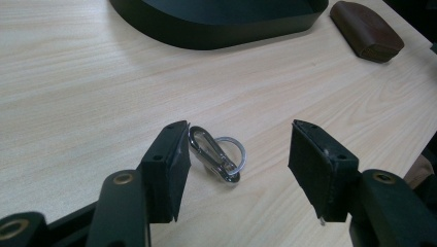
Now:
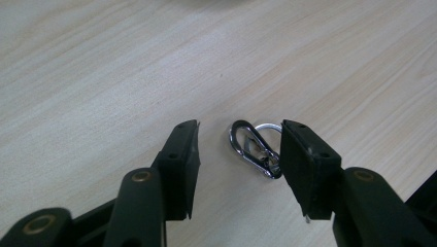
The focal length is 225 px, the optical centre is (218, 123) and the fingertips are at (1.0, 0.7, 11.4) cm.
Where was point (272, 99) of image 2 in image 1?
[229, 121]
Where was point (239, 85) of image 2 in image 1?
[200, 108]
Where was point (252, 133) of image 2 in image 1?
[210, 140]
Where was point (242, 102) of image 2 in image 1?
[203, 120]
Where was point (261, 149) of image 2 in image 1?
[217, 156]
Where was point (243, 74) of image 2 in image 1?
[204, 100]
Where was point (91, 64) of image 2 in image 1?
[76, 74]
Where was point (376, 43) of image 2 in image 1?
[310, 96]
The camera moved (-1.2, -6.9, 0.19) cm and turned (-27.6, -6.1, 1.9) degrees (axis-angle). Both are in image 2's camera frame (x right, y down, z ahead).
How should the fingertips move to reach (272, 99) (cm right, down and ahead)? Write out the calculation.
Same point in image 1: (229, 121)
Lens distortion: small
Without the rotation = (229, 121) rotated by (27.6, 6.1, -1.9) degrees = (255, 1)
Disparity in y = 1 − 99 = -98 px
Pixels from centre = 1 − 123 = -122 px
Depth = (focal length × move down − pixels from centre × move ahead) ÷ disparity = (225 × (-6.9) − (-122) × 0.19) ÷ (-98) = (-1552.5 − (-23.18)) ÷ (-98) = -1529.32 ÷ (-98) = 15.6 cm
Right of the camera = (x − centre x) × depth ÷ focal length = (272 − 218) × 15.6 ÷ 225 = 3.7 cm
Down from the camera = (y − centre y) × depth ÷ focal length = (99 − 123) × 15.6 ÷ 225 = -1.7 cm
From the fingertips = (right, down, depth) − fingertips = (3.7, -1.7, 15.6) − (1.0, 0.7, 11.4) = (2.7, -2.4, 4.2) cm
Would the fingertips close on that exact spot? no
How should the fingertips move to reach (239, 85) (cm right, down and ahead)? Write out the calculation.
Same point in image 1: (200, 108)
Lens distortion: small
Without the rotation = (200, 108) rotated by (27.6, 6.1, -1.9) degrees = (221, -14)
Disparity in y = -14 − 85 = -99 px
Pixels from centre = -14 − 123 = -137 px
Depth = (focal length × move down − pixels from centre × move ahead) ÷ disparity = (225 × (-6.9) − (-137) × 0.19) ÷ (-99) = (-1552.5 − (-26.03)) ÷ (-99) = -1526.47 ÷ (-99) = 15.4 cm
Right of the camera = (x − centre x) × depth ÷ focal length = (239 − 218) × 15.4 ÷ 225 = 1.4 cm
Down from the camera = (y − centre y) × depth ÷ focal length = (85 − 123) × 15.4 ÷ 225 = -2.6 cm
From the fingertips = (right, down, depth) − fingertips = (1.4, -2.6, 15.4) − (1.0, 0.7, 11.4) = (0.4, -3.3, 4.0) cm
Would the fingertips close on that exact spot? no
